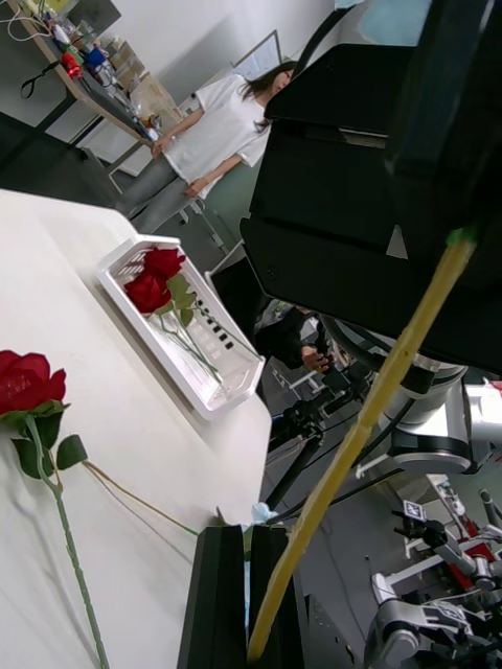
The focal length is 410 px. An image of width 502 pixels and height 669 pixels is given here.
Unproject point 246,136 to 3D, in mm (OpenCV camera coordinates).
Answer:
(-14, -1148, 2357)

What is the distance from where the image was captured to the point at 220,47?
10.582 ft

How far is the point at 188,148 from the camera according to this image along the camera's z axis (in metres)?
2.350

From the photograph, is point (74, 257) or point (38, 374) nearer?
point (38, 374)

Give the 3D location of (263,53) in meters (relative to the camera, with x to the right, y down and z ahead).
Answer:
(0.111, -2.203, 3.176)

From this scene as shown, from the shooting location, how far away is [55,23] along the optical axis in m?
1.786

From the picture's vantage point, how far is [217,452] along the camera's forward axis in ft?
2.540

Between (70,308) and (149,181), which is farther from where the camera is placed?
(149,181)

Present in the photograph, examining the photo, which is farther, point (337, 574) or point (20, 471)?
point (337, 574)

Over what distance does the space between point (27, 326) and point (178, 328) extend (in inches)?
17.00

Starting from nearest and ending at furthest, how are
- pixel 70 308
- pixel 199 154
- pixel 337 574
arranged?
pixel 70 308 → pixel 199 154 → pixel 337 574

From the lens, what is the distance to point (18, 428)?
413 millimetres

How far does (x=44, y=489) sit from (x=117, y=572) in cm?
11.7

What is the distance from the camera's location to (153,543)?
0.497 meters

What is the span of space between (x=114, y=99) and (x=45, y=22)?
47.0 centimetres

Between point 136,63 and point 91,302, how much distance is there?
2477 millimetres

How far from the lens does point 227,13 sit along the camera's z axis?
2944 mm

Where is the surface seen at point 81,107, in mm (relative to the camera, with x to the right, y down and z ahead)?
(-1250, -1701, 3027)

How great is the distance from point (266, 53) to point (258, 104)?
131.8cm

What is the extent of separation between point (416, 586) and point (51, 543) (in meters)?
4.671

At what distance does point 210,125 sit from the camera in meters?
2.321

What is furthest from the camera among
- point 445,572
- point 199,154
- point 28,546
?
point 445,572

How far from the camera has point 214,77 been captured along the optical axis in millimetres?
3416
